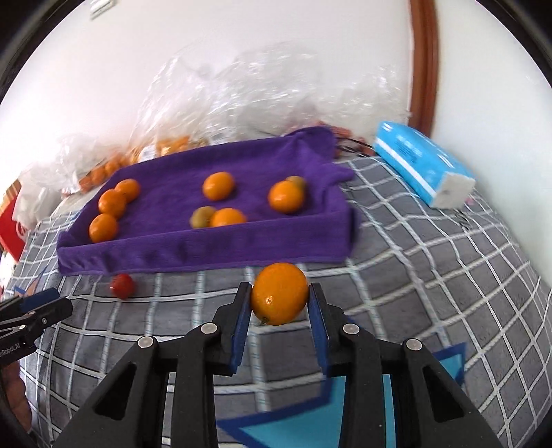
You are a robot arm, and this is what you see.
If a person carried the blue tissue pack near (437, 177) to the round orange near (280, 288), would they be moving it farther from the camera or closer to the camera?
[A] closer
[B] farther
A

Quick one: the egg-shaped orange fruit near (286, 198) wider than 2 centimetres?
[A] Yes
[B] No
A

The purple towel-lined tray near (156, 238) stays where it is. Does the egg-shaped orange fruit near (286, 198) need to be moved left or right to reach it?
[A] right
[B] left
B

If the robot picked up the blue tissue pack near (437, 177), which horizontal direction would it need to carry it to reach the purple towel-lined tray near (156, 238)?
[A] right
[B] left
B

